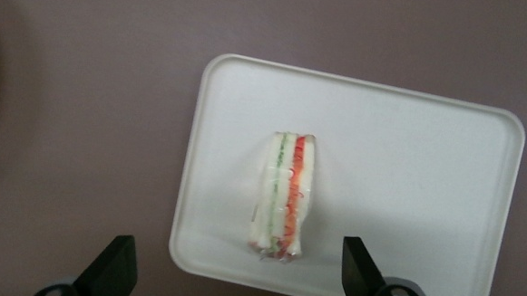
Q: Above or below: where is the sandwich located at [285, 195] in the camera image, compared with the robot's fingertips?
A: above
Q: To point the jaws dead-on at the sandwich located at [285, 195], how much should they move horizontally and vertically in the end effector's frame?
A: right: 3.0 cm, down: 4.8 cm
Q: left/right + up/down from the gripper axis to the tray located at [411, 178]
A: right: 18.0 cm, down: 4.7 cm
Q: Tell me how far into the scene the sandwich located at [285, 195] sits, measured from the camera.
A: about 35.7 cm
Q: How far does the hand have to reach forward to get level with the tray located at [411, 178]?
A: about 23.9 cm
